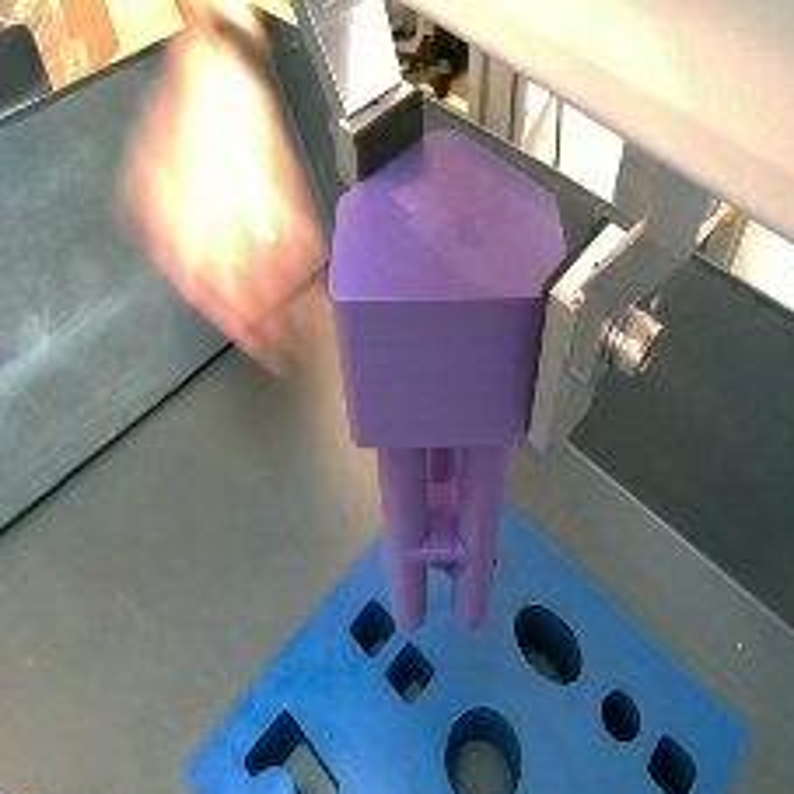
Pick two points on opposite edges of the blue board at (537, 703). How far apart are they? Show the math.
Real size ≈ 27.6 cm
Endpoints: (243, 703), (715, 703)
Size in the image = 715 - 243 = 472 px
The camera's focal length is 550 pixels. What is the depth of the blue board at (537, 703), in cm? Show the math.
Depth = focal length × real size / size in the image = 550 × 27.6 / 472 = 32.2 cm
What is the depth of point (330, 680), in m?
0.325
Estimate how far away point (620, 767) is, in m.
0.301
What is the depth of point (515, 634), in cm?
36.1
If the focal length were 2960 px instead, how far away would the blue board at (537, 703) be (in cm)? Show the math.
Depth = focal length × real size / size in the image = 2960 × 27.6 / 472 = 173.1 cm
